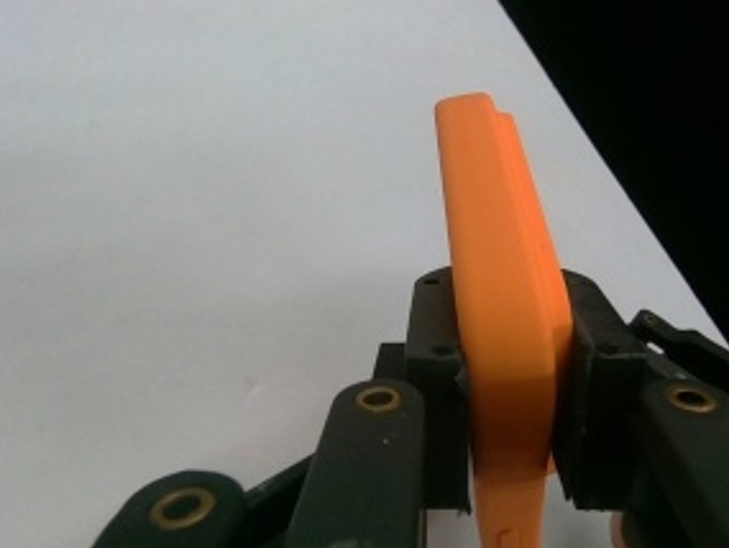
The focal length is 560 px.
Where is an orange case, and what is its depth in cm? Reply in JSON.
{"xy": [512, 300], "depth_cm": 8.5}
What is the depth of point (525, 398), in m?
0.083
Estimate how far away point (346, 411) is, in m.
0.072
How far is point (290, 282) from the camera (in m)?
0.243
